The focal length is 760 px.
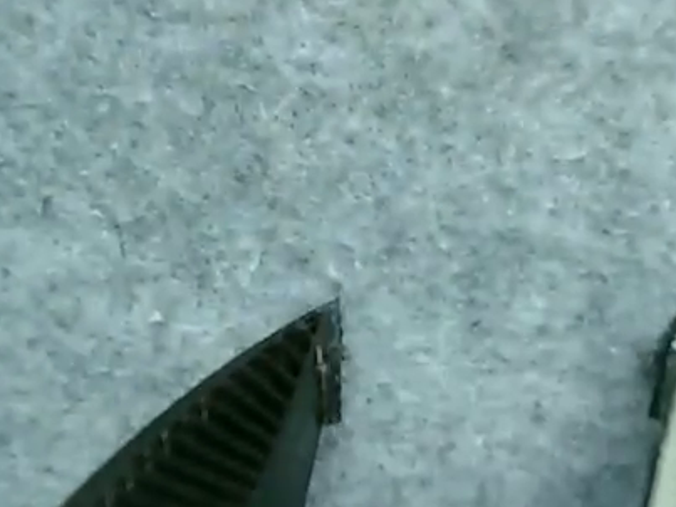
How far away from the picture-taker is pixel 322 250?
11.7cm

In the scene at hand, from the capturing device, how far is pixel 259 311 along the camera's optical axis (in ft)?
0.396

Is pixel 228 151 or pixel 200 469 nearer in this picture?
pixel 200 469

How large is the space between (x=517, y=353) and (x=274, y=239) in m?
0.042

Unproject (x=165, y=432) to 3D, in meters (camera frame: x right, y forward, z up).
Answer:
(-0.022, 0.099, -0.023)

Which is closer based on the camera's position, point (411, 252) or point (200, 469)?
point (200, 469)

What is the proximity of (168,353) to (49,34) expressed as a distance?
0.170 feet

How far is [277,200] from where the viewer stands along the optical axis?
0.116 meters

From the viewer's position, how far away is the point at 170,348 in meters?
0.124

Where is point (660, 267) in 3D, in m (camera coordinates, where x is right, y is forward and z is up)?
(0.048, 0.111, -0.002)

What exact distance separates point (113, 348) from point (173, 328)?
0.011m

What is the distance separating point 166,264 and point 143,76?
29 millimetres

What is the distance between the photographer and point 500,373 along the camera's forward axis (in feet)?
0.387

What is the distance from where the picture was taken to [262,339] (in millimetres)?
122

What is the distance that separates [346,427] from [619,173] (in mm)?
58

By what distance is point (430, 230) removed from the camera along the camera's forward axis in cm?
11.4

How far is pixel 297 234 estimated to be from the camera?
11.7cm

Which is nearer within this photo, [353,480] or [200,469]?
[200,469]

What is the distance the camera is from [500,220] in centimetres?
11.2

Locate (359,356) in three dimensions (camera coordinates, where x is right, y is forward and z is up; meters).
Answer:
(0.003, 0.120, -0.016)
